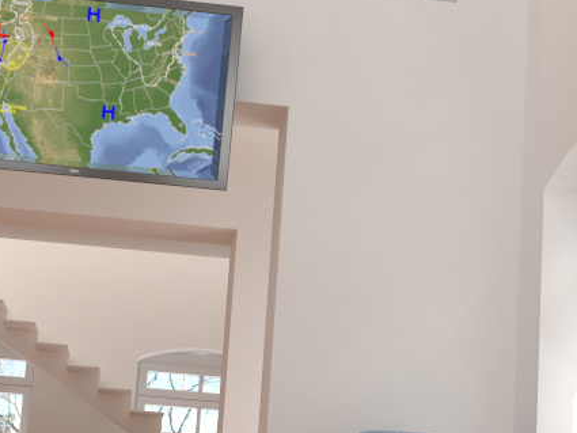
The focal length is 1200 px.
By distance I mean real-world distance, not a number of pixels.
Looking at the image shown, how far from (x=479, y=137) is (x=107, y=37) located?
179 cm

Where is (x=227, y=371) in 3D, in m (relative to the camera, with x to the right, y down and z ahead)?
(-0.40, 1.01, 7.77)

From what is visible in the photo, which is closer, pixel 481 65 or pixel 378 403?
pixel 378 403

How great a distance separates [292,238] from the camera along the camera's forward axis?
5.51 metres

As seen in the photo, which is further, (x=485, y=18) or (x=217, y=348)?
(x=217, y=348)

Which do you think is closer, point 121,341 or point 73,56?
point 73,56

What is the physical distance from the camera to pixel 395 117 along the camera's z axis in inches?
225

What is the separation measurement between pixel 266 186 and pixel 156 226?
783 mm

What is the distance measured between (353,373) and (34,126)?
70.9 inches

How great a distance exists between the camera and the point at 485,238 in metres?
5.64

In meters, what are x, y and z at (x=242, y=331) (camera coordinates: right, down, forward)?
(-0.30, 0.76, 7.85)

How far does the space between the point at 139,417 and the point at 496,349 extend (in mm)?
5932

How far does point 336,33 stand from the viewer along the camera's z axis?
578 centimetres

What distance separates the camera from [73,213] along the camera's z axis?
7.88 m

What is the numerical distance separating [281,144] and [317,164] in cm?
27

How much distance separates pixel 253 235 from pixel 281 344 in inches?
106

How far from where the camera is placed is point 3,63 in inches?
210

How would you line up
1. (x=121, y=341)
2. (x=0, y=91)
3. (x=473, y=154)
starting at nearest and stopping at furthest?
1. (x=0, y=91)
2. (x=473, y=154)
3. (x=121, y=341)

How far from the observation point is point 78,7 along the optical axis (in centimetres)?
537

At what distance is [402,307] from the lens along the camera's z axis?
5.50 metres

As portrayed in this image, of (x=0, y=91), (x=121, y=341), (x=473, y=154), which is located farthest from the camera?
(x=121, y=341)

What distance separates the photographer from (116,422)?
10972 millimetres

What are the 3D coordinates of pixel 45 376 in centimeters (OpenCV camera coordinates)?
(-235, 155, 1147)
